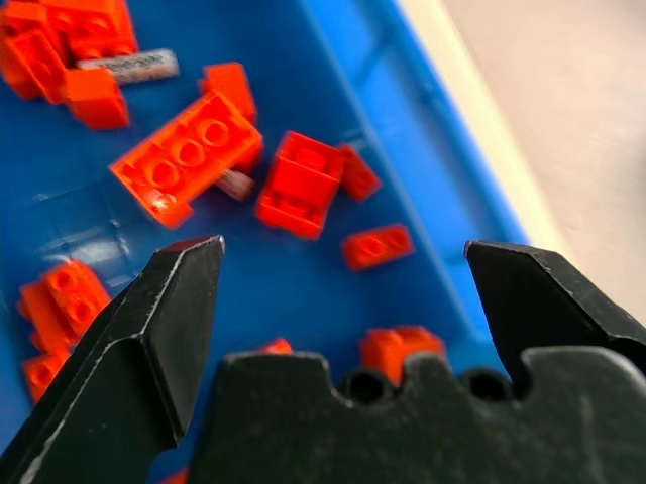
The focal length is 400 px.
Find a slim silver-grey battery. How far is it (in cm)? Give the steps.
Pixel: (153, 65)
Edge pixels: (126, 56), (130, 82)
Size in the image = sqrt((130 - 126)^2 + (82 - 56)^2) = 26 px
True size ≈ 1.3 cm
Depth = focal length * true size / size in the image = 400 * 1.3 / 26 = 20.0 cm
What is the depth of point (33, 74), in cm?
18.3
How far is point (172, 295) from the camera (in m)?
0.068
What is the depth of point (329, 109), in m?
0.225
